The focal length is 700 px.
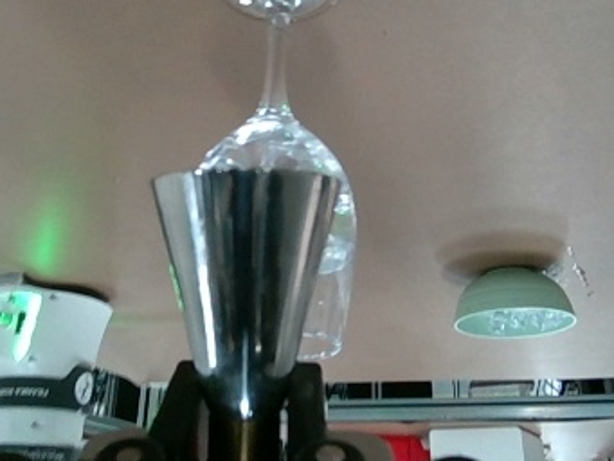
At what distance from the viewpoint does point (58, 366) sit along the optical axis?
2.839ft

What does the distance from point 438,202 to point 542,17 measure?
26.6cm

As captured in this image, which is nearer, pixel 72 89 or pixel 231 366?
pixel 231 366

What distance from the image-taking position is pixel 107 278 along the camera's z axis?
860 millimetres

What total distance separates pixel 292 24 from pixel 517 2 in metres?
0.127

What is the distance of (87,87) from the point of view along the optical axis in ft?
1.523

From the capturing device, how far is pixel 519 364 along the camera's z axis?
1328 mm

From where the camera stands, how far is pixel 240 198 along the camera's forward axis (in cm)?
13.3

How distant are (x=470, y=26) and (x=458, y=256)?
16.18 inches

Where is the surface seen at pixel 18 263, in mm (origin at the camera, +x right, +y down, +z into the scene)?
(-337, 38, 813)

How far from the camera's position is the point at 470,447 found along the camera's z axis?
2175 millimetres

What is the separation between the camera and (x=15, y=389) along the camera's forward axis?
0.851m

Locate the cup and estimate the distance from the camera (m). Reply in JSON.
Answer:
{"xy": [243, 258], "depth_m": 0.135}

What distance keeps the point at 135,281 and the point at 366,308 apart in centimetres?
31.7

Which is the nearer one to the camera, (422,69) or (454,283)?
(422,69)

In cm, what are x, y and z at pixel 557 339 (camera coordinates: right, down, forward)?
(39.8, 17.1, 113.8)

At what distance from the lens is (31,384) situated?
0.852m

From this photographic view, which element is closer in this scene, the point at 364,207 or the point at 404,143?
the point at 404,143
